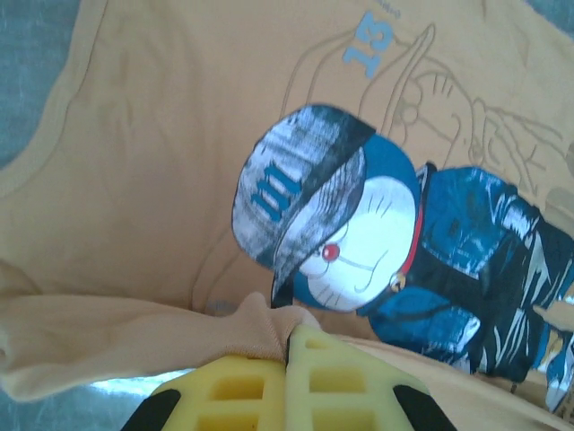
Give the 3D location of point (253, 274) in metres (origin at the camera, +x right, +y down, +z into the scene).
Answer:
(-0.021, 0.042, 0.257)

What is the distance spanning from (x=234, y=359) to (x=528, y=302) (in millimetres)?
349

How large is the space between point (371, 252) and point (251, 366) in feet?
0.722

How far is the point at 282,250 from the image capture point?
0.262 meters

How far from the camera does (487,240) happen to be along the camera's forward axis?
30.7 centimetres

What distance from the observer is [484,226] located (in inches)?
12.03

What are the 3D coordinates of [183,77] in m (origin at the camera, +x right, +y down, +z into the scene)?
(-0.067, -0.093, 0.236)

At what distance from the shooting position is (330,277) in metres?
0.272

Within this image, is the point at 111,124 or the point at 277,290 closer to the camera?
the point at 111,124

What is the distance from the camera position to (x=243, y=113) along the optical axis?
0.814ft

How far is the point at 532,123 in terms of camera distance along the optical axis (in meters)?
0.314

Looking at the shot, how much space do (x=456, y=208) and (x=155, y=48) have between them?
26.3cm

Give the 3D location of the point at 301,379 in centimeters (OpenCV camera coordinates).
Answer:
(0.4, 3.0, 6.5)

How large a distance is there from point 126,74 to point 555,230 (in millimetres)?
386

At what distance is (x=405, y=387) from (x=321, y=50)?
24.9 centimetres

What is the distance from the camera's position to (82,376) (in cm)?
19.7

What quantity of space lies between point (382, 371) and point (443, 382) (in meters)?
0.274

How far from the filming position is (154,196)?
9.32 inches

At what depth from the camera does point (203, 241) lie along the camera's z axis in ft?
0.810

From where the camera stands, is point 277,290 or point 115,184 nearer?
point 115,184

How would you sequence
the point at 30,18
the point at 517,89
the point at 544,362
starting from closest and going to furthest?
the point at 30,18, the point at 517,89, the point at 544,362

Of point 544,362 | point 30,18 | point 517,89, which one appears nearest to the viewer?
point 30,18

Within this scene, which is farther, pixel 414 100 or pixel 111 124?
pixel 414 100
